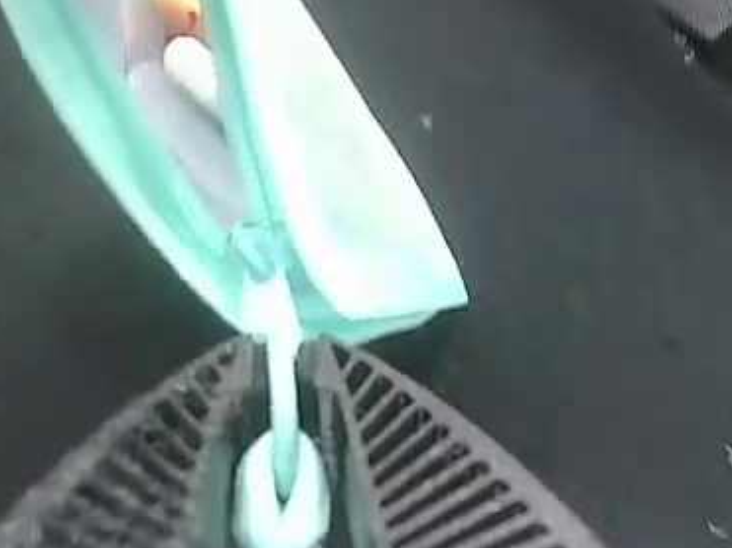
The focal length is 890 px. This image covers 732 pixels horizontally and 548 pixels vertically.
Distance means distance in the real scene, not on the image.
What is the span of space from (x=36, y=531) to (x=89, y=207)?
221mm

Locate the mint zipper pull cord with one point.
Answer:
(275,470)

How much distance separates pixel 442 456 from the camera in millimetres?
105

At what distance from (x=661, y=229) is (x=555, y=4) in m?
0.133

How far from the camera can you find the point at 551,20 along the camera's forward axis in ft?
1.471

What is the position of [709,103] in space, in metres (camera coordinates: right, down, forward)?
(0.179, -0.089, 0.467)

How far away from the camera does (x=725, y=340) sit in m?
0.389

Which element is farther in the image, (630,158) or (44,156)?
(630,158)

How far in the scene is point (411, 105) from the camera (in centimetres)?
38.2

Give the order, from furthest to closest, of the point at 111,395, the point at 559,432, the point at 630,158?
the point at 630,158, the point at 559,432, the point at 111,395

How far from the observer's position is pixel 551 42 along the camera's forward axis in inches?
17.31

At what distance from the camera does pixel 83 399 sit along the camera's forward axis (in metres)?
0.268

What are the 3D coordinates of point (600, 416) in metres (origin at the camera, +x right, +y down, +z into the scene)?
(0.089, 0.054, 0.344)

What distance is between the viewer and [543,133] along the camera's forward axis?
0.407 meters

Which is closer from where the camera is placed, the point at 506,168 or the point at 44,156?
the point at 44,156

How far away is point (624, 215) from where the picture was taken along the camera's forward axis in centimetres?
40.1

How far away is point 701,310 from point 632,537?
0.114 meters

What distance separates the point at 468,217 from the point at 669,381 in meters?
0.104
